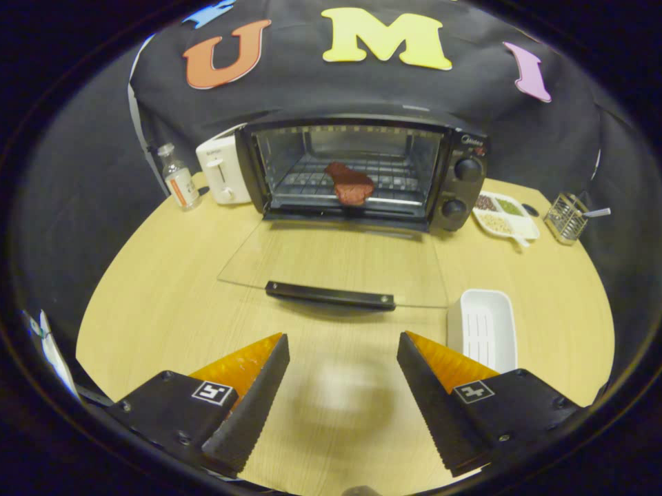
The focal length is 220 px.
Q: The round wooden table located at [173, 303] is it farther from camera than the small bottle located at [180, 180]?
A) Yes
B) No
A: B
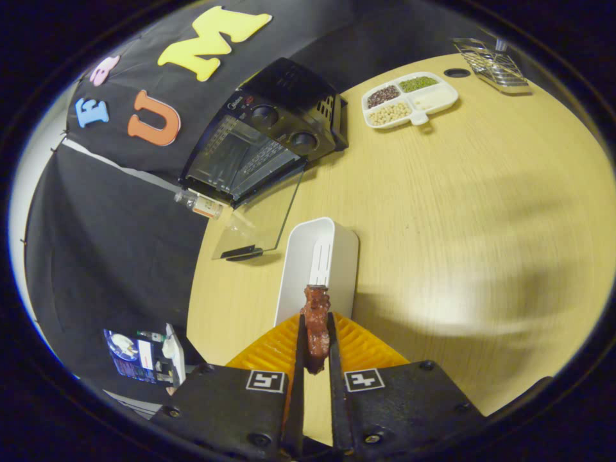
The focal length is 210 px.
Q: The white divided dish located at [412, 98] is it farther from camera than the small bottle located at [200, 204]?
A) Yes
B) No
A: B
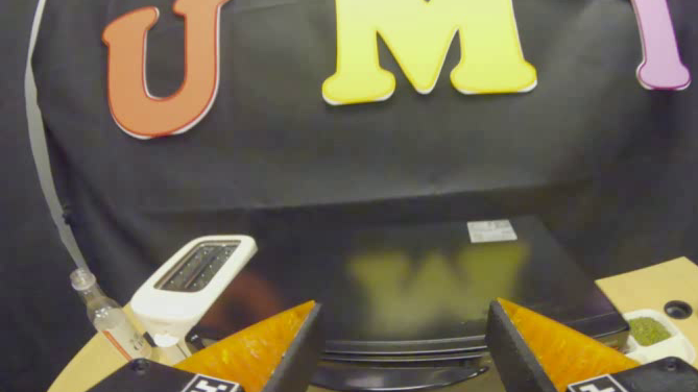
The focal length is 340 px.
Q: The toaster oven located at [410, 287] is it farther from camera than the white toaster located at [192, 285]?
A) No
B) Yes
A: A
